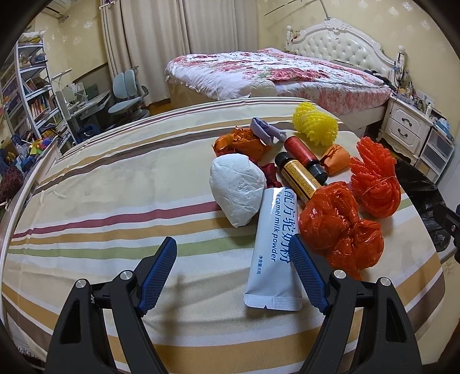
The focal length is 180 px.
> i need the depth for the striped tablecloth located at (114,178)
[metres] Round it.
0.21 metres
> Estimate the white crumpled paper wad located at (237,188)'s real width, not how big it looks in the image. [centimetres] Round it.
4 centimetres
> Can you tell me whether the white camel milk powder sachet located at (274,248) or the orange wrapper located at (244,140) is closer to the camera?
the white camel milk powder sachet
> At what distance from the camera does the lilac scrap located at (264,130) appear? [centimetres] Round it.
20 centimetres
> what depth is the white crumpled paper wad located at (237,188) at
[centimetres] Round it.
13 centimetres
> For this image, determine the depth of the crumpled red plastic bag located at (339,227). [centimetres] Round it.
10 centimetres
